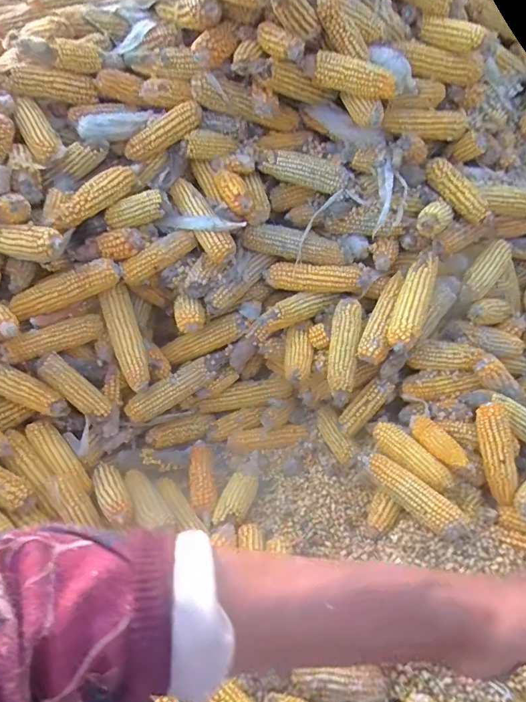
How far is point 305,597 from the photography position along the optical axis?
0.229m

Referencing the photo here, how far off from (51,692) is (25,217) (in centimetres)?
71.4

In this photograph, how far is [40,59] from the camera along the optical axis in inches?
30.72

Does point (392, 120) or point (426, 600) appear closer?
point (426, 600)

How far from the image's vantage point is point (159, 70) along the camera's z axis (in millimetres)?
811

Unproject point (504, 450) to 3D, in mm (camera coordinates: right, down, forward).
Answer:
(360, 149, 743)

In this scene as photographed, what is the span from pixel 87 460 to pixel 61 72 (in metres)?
0.635

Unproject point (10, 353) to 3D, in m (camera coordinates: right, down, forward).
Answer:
(-0.404, 0.004, 0.799)

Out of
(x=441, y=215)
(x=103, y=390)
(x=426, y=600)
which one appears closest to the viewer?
(x=426, y=600)

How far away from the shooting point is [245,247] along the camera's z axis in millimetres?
859

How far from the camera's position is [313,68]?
74.4 centimetres

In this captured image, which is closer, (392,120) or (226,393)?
(392,120)

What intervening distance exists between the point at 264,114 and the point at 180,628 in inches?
29.05

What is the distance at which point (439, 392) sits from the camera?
830mm

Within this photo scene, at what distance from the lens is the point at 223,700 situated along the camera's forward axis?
59.6 centimetres

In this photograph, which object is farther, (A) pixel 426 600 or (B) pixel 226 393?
(B) pixel 226 393

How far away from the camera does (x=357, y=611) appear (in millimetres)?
231

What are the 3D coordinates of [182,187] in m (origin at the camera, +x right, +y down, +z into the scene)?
(-0.134, -0.272, 0.833)

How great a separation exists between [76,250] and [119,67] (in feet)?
0.996

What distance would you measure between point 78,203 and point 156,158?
6.02 inches

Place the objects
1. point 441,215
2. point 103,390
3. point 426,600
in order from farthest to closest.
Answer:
point 103,390 → point 441,215 → point 426,600

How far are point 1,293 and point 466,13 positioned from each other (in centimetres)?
88.2

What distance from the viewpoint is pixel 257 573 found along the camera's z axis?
23.4 centimetres
